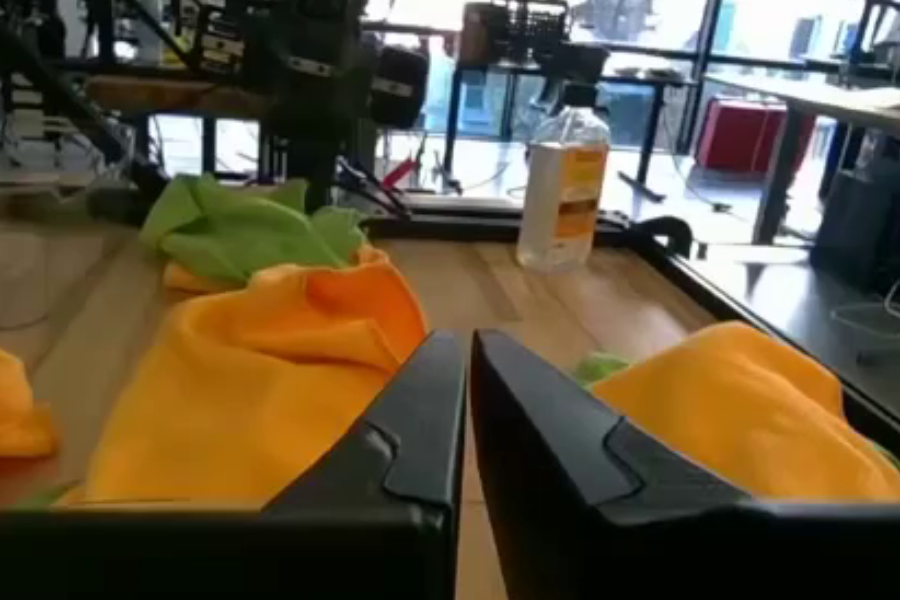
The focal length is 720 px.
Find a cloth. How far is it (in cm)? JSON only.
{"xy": [270, 362], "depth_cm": 36.3}
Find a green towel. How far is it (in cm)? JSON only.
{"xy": [231, 231], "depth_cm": 63.1}
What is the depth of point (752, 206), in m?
4.528
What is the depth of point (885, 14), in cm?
433.7
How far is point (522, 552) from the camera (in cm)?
8.1
